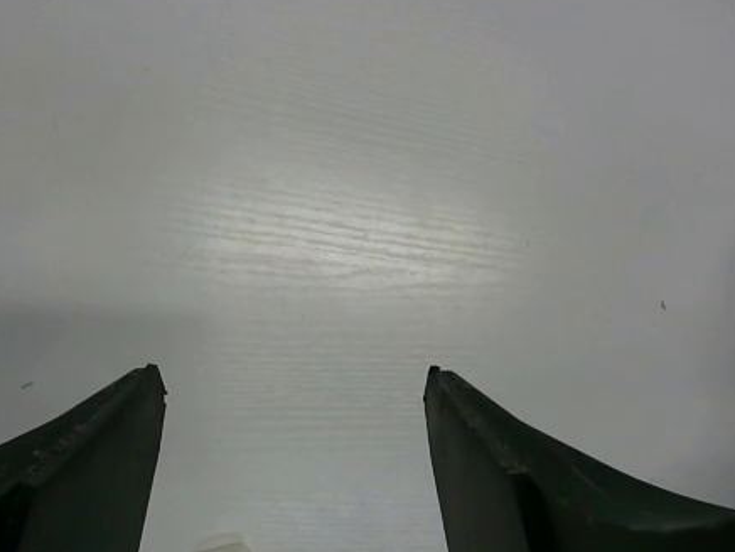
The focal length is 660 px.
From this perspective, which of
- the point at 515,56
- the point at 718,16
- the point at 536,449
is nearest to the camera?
the point at 536,449

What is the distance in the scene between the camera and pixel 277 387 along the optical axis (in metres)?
0.301

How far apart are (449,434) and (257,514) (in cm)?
20.3

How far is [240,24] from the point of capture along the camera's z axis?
0.287 meters

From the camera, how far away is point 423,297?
32.6 centimetres

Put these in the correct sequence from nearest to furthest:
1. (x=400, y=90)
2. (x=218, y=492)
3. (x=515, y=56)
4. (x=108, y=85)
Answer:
(x=108, y=85) → (x=218, y=492) → (x=400, y=90) → (x=515, y=56)

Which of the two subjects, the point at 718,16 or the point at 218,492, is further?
the point at 718,16

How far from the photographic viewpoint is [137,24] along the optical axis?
0.271 m

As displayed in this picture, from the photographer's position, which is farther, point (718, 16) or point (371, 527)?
point (718, 16)

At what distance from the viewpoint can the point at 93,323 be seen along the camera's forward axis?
10.62 inches

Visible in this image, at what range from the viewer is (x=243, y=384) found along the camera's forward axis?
11.60 inches

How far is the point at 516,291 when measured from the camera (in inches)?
13.58

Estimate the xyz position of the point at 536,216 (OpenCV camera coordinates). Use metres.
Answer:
(0.086, -0.030, 0.347)

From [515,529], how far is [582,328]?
292 millimetres

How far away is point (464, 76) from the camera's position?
0.328 meters

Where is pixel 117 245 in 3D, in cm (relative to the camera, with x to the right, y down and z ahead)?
(-10.5, -1.3, 27.2)

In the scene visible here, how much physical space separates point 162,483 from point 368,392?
0.339 ft

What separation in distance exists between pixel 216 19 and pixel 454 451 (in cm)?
23.0

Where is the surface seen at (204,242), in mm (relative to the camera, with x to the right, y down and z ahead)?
(-71, -15, 285)

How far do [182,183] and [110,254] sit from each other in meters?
0.043

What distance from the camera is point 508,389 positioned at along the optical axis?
346mm
